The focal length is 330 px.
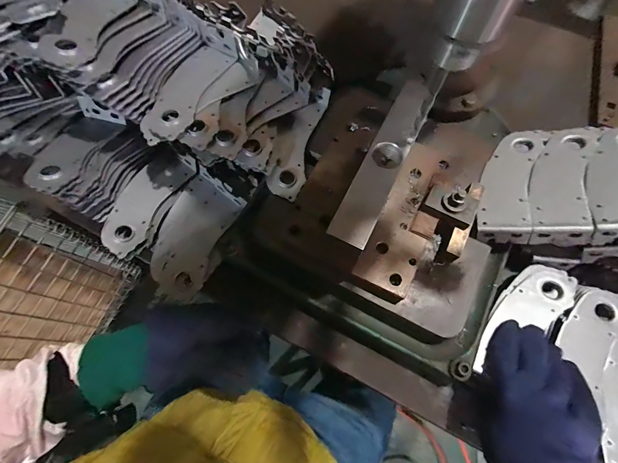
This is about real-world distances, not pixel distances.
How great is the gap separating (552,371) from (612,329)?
130mm

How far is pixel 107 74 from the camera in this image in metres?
0.385

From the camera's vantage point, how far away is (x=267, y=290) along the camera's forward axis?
446mm

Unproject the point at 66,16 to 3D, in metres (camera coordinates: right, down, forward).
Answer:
(-0.292, -0.259, 0.393)

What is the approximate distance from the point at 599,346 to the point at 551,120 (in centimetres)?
40.9

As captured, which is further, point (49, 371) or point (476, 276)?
point (476, 276)

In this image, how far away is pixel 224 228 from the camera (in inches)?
19.90

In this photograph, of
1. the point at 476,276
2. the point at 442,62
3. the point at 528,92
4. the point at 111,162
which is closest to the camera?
the point at 442,62

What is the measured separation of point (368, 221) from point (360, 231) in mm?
13

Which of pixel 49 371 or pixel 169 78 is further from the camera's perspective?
pixel 169 78

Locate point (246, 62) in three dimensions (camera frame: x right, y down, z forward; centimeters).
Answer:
(-8.7, -23.6, 45.6)

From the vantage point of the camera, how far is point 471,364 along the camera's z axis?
1.332 feet

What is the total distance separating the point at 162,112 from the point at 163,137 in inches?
1.63

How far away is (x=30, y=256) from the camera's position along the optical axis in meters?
0.727

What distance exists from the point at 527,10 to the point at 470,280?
1.000 meters

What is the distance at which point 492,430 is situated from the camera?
1.122ft

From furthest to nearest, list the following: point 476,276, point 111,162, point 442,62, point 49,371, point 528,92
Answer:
1. point 528,92
2. point 111,162
3. point 476,276
4. point 49,371
5. point 442,62

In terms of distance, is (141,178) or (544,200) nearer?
(544,200)

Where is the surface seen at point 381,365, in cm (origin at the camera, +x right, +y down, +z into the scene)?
(10.2, 18.9, 46.0)

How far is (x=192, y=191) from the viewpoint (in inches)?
20.14

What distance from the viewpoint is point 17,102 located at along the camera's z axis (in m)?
0.508

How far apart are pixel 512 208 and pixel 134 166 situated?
0.539m

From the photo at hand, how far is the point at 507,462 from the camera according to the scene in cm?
32.1
